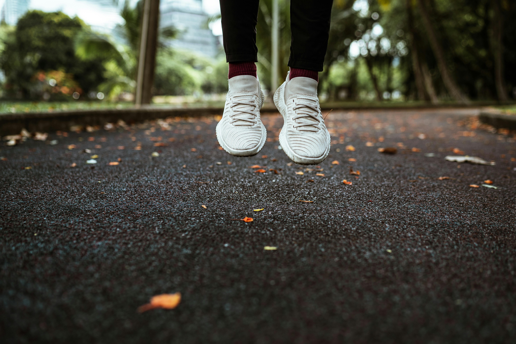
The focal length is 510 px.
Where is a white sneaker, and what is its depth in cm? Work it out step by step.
Pixel: (302, 121)
Edge pixels: (289, 72), (311, 164)
Span in pixels = sqrt((311 - 289)^2 + (164 - 72)^2) = 95 px
True span: about 18.4 cm
Distance = focal length * true span / span in pixels = 510 * 18.4 / 95 = 98.8 cm
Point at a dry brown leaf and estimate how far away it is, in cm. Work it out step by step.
Pixel: (162, 302)
Edge pixels: (138, 308), (180, 297)
Span in pixels = sqrt((180 - 138)^2 + (308 - 297)^2) = 43 px
True span: about 5.6 cm
Distance = focal length * true span / span in pixels = 510 * 5.6 / 43 = 66.4 cm
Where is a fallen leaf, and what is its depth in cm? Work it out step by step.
Pixel: (468, 160)
Edge pixels: (445, 157), (495, 163)
Span in pixels = sqrt((495 - 445)^2 + (163 - 157)^2) = 50 px
True span: about 15.4 cm
Distance = focal length * true span / span in pixels = 510 * 15.4 / 50 = 157.1 cm
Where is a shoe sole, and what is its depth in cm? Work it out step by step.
Pixel: (283, 132)
Edge pixels: (274, 94), (309, 164)
Span in pixels = sqrt((309 - 274)^2 + (164 - 94)^2) = 78 px
True span: about 15.1 cm
Distance = focal length * true span / span in pixels = 510 * 15.1 / 78 = 98.7 cm
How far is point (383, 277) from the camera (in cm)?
70.2
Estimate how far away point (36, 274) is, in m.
0.69
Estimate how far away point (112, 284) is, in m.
0.67
